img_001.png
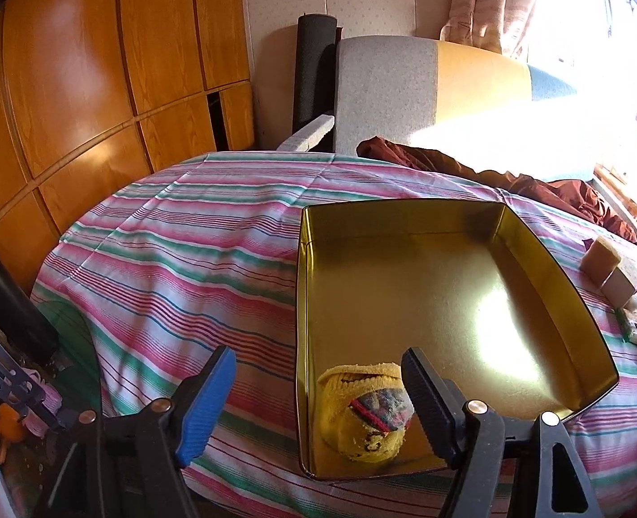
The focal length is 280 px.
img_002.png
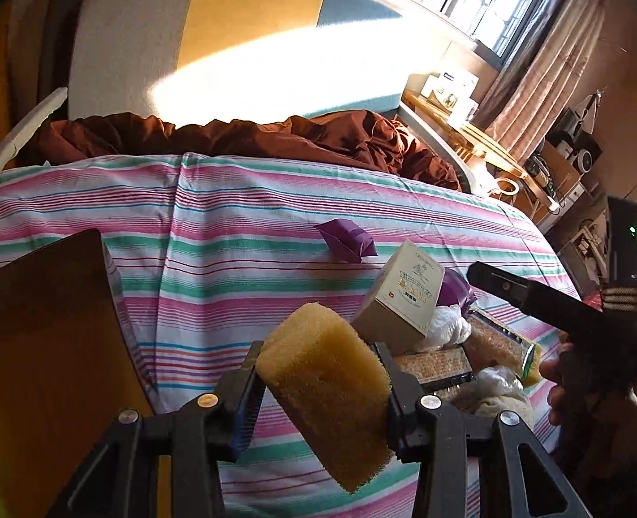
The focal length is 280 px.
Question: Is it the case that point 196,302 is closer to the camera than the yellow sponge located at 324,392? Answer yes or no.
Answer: no

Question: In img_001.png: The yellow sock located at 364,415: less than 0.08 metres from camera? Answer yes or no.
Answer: no

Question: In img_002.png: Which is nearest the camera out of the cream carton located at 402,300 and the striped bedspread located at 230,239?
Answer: the cream carton

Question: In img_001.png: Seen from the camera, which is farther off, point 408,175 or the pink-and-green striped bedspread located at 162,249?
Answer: point 408,175

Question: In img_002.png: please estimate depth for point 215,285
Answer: 0.221 metres

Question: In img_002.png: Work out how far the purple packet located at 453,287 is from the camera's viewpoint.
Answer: 0.277 metres

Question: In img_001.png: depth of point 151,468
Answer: 0.043 metres

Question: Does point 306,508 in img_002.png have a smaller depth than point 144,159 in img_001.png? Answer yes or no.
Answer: yes

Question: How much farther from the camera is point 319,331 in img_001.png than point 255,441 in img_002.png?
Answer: 0.092 metres

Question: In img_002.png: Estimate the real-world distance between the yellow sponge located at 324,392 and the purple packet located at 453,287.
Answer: 0.247 metres

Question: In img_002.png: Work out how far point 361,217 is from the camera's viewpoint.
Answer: 0.340 metres

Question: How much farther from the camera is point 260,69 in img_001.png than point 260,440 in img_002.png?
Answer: 0.976 metres

